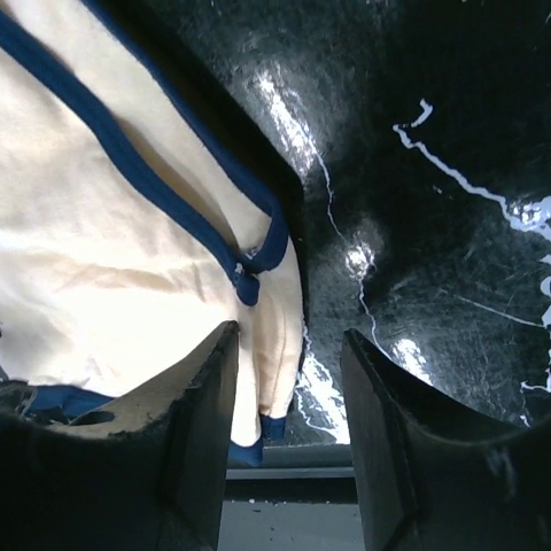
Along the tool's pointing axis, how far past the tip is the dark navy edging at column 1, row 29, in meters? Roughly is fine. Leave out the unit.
0.05
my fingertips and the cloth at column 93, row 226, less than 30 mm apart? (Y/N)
N
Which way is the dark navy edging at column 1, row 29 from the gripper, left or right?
left
